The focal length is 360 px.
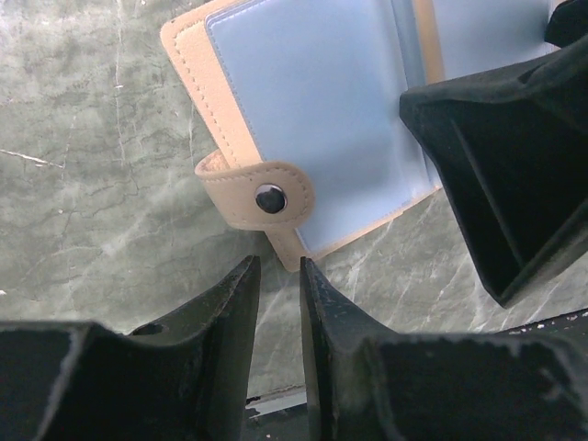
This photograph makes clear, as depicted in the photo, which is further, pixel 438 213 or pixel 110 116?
pixel 438 213

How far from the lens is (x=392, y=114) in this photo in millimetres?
140

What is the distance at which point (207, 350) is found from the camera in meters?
0.073

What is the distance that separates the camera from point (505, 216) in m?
0.095

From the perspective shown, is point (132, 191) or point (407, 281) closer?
point (132, 191)

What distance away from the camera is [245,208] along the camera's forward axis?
11.2 cm

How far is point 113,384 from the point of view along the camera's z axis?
3.9 centimetres

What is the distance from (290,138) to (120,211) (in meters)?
0.067

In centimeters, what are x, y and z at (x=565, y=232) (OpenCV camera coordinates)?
(6.0, 0.2, 7.8)

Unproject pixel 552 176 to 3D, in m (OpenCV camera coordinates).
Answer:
(0.058, -0.010, 0.079)

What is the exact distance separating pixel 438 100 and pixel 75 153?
0.386ft

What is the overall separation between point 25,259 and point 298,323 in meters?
0.113

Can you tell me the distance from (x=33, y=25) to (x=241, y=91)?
0.062 metres

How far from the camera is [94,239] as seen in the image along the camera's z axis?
0.130 metres

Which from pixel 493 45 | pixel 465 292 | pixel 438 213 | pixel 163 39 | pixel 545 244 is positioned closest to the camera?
pixel 545 244

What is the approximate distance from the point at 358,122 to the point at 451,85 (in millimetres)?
41

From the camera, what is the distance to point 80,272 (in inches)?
5.23

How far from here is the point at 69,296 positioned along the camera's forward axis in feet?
0.443

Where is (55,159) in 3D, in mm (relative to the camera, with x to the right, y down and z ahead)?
(-78, -21, 117)

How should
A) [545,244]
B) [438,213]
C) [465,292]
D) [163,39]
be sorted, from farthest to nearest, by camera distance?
[465,292], [438,213], [163,39], [545,244]

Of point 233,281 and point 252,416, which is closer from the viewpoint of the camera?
point 233,281

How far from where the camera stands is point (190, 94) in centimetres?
11.8

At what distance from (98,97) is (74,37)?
1.8cm
